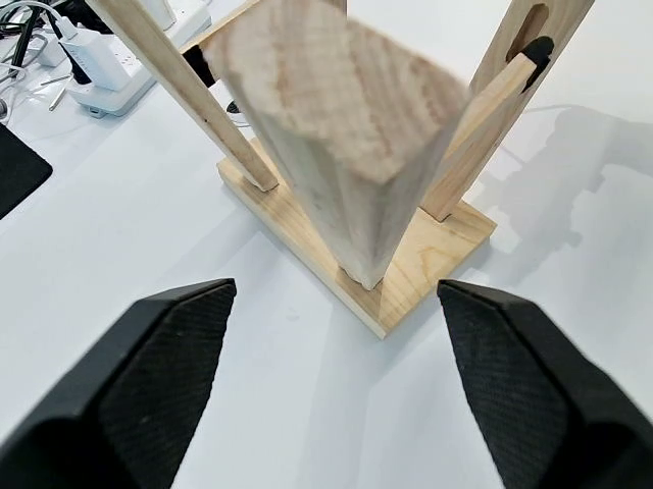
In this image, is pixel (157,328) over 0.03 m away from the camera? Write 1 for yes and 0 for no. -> 1
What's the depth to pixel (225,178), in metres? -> 0.307
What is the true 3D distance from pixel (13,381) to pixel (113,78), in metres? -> 0.349
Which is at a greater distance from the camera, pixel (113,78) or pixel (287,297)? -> pixel (113,78)
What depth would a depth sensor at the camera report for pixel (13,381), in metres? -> 0.266
